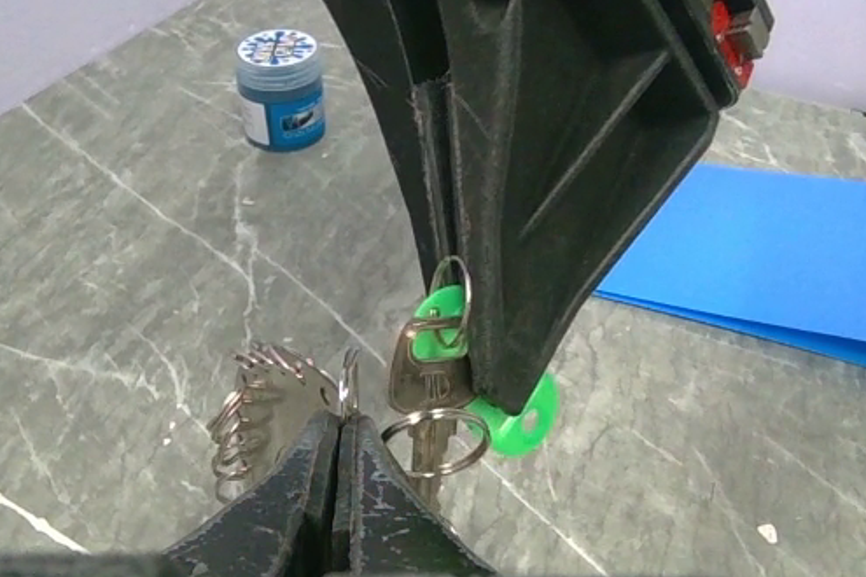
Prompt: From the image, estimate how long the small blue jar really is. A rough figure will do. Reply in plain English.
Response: It measures roughly 90 mm.

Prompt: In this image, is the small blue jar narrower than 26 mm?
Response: nope

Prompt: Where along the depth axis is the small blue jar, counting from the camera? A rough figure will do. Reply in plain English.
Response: Looks like 543 mm.

